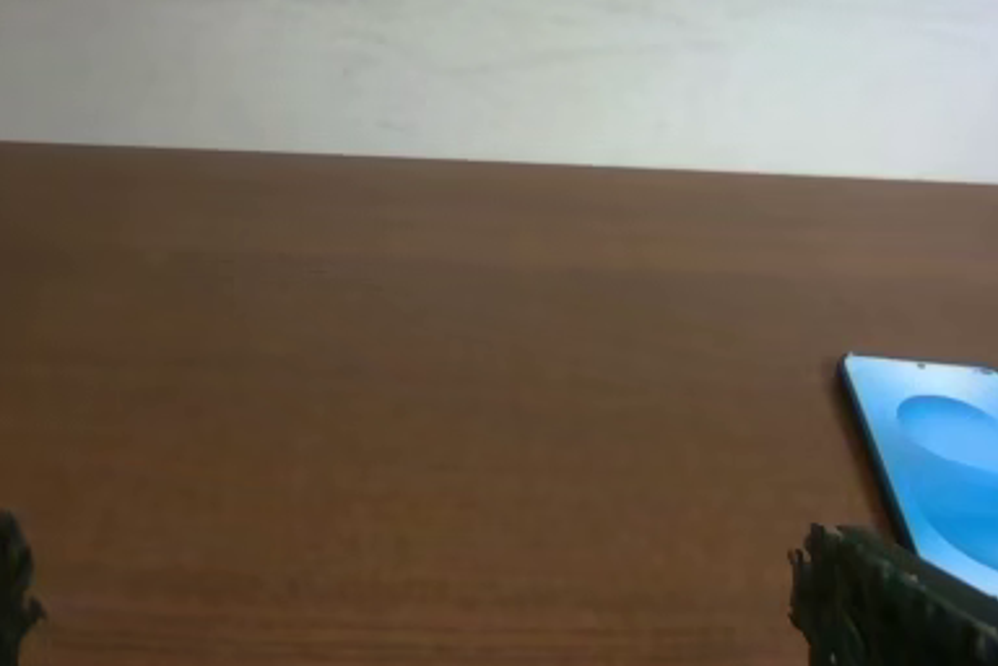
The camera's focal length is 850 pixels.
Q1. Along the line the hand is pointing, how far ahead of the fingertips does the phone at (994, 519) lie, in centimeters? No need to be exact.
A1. 18 cm more.

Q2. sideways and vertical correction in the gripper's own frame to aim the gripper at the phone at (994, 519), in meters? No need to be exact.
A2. Shift 0.22 m right and 0.16 m down.

